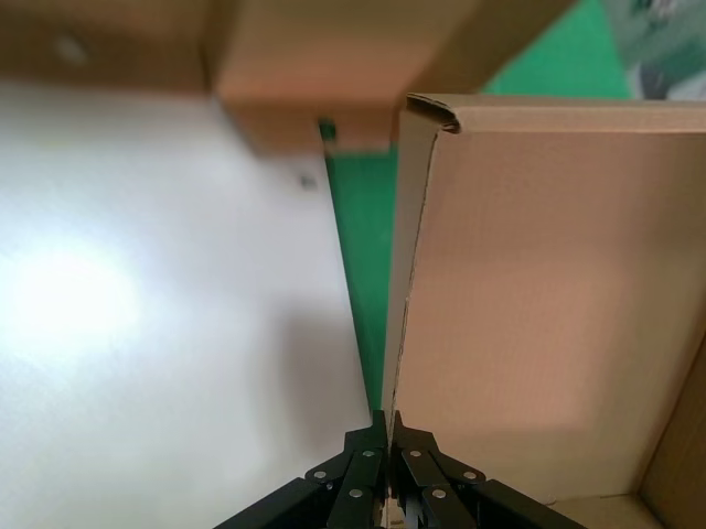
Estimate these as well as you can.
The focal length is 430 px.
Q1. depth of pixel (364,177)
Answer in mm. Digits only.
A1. 387

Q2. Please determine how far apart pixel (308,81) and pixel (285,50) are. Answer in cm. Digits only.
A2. 4.6

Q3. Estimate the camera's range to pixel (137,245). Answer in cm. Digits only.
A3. 27.8

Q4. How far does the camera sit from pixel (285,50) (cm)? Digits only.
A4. 30.5

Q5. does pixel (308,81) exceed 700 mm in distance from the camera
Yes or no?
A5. no

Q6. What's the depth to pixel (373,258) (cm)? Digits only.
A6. 36.6

